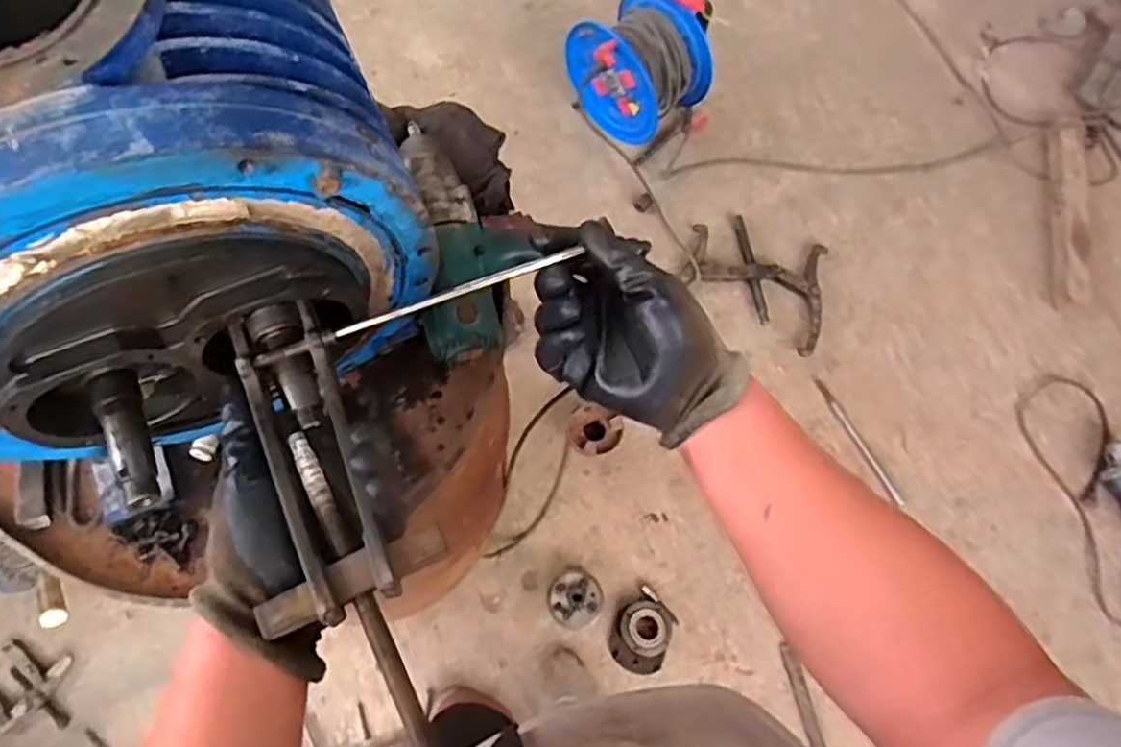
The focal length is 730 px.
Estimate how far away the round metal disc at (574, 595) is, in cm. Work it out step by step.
Edge pixels: (574, 567), (574, 630)
Actual size ≈ 12.4 cm
Apparent size = 630 − 567 = 63 px
Distance = focal length × actual size ÷ apparent size = 730 × 12.4 ÷ 63 = 143.7 cm
